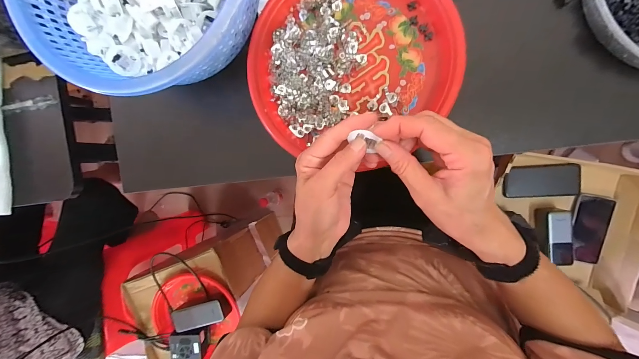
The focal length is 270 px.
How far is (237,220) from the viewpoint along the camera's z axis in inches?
44.59

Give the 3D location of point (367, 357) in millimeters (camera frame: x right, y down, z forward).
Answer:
(45, 164, 248)

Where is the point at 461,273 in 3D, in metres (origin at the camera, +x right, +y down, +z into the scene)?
(0.183, 0.121, 0.346)

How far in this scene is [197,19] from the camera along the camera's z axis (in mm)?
308

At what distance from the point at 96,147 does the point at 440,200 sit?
1.921 feet

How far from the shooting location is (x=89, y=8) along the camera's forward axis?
1.030ft

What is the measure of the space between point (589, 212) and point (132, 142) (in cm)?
101.7

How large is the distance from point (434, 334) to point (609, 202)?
721 mm

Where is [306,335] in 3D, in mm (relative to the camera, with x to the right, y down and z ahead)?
(-14, 170, 292)

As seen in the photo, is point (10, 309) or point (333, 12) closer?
point (333, 12)

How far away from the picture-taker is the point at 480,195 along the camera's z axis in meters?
0.20

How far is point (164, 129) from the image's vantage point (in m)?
0.45

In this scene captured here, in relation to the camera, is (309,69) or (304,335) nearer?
(304,335)

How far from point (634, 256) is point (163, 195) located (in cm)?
152.8

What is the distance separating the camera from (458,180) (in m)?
0.20

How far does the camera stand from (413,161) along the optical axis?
0.22 metres

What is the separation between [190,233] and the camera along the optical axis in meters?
1.08

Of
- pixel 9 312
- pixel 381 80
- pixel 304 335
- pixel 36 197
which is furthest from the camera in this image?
pixel 9 312

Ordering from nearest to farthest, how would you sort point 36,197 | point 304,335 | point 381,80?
point 304,335
point 381,80
point 36,197

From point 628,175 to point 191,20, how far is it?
0.94m

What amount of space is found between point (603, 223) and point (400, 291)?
0.69 m

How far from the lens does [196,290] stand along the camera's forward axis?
68.6 centimetres

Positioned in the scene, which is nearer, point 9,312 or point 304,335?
point 304,335
